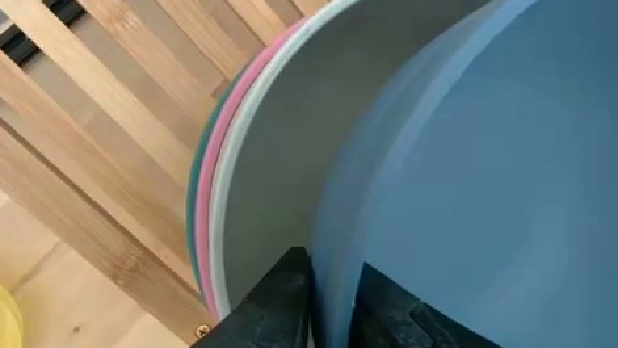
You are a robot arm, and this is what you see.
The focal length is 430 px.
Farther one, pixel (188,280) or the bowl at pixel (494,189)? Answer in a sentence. Looking at pixel (188,280) and the bowl at pixel (494,189), the one further back is pixel (188,280).
